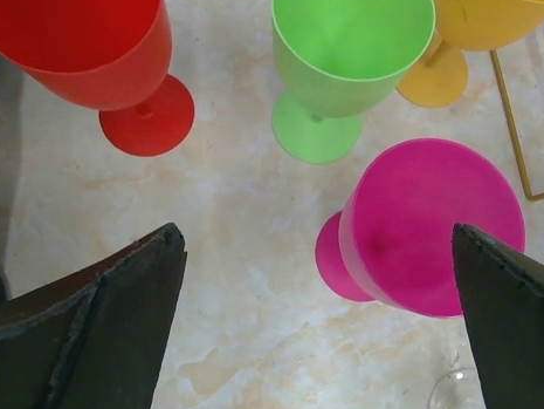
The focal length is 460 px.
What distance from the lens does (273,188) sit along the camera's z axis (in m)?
0.372

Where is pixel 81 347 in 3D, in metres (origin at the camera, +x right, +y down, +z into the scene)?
(-0.036, 0.027, 0.091)

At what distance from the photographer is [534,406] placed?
0.090m

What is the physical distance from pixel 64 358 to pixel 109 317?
0.016 metres

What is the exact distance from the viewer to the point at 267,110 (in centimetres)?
38.3

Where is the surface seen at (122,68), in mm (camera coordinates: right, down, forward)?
(-71, -65, 222)

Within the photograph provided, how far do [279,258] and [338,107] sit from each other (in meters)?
0.151

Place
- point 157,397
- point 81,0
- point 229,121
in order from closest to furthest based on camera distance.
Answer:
point 81,0
point 157,397
point 229,121

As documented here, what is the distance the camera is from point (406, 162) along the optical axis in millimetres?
226

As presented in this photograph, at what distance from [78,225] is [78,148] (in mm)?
62

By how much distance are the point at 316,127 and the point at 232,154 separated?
0.073 meters

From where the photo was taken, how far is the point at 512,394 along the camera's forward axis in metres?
0.101

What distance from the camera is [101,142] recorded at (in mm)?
375

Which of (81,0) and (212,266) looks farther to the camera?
(212,266)

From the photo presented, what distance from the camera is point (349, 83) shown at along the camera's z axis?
21.7 centimetres

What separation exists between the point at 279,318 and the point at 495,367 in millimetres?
253

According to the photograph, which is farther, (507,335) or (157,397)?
(157,397)

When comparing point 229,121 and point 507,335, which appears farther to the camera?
point 229,121

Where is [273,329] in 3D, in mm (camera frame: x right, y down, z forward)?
(2, 94, 353)

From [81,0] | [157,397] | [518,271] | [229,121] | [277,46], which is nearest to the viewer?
[518,271]

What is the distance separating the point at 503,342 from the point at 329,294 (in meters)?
0.256

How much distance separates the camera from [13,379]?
0.072 meters

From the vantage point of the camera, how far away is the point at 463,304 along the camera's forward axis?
134 mm
